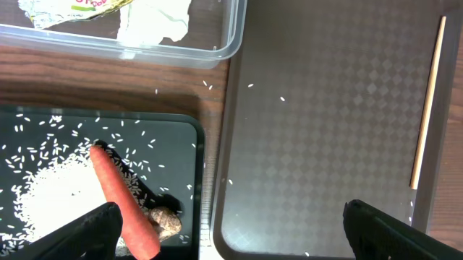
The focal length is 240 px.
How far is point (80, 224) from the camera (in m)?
0.072
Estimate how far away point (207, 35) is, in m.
0.286
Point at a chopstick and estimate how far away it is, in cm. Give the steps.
Location: (428, 105)
Edges: (413, 189), (443, 16)
Apparent size = √((443 - 413)² + (189 - 16)²) = 176 px
Actual size ≈ 24.6 cm
Distance = focal length · actual size / apparent size = 240 · 24.6 / 176 = 33.5 cm
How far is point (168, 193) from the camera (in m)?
0.289
